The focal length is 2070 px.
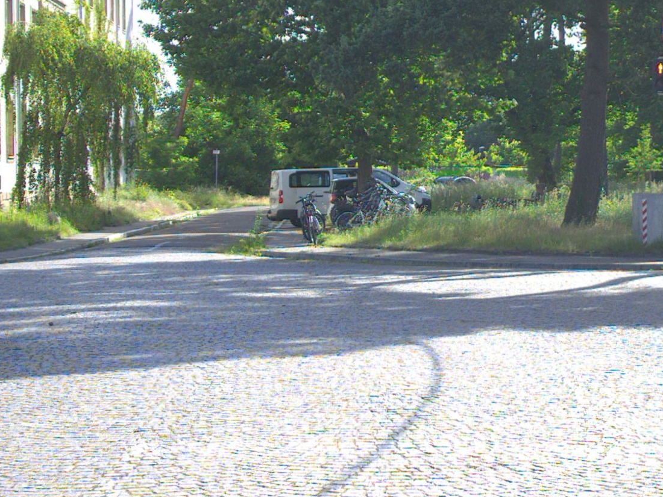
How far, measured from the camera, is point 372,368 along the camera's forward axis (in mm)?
16157

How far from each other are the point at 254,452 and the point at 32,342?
8.41 m

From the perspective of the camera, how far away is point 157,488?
10042mm

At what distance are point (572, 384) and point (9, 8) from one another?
53708mm

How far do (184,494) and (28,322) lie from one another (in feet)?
40.1

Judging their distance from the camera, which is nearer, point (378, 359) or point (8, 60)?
point (378, 359)

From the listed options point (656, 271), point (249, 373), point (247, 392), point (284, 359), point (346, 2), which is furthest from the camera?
point (346, 2)

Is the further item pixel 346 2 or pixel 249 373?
pixel 346 2

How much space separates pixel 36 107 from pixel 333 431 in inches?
2383

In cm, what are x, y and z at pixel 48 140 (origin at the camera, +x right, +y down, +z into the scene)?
(-911, -348, 6691)

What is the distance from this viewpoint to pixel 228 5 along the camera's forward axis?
5705 centimetres

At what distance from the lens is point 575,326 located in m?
20.5

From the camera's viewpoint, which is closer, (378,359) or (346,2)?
(378,359)

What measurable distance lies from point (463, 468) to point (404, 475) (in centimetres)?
47

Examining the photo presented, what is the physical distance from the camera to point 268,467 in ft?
35.9

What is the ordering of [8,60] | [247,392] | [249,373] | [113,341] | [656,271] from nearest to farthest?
[247,392], [249,373], [113,341], [656,271], [8,60]

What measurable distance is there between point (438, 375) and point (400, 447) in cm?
394

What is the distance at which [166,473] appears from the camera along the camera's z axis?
10.5 meters

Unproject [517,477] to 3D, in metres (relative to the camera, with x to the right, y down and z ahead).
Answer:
(0.95, 1.16, 10.50)

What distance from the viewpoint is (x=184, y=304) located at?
24335 millimetres

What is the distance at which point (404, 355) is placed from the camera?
17.2 m

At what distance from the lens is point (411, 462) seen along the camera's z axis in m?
11.1

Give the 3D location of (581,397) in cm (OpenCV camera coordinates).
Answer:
(172, 102, 1418)
